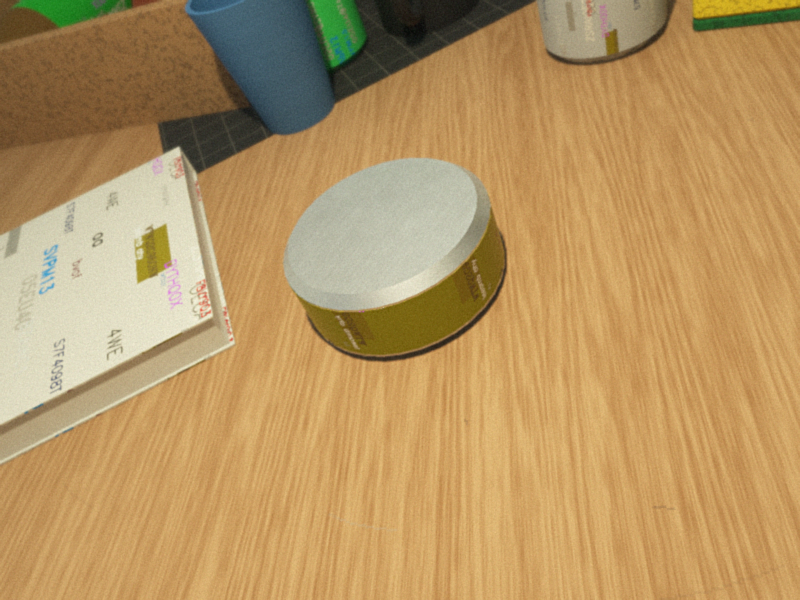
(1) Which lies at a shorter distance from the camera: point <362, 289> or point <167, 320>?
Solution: point <362, 289>
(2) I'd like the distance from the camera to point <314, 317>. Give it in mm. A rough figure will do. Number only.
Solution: 245
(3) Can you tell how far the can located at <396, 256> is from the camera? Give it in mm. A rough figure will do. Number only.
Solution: 229
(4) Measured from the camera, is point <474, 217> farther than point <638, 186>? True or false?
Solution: False.
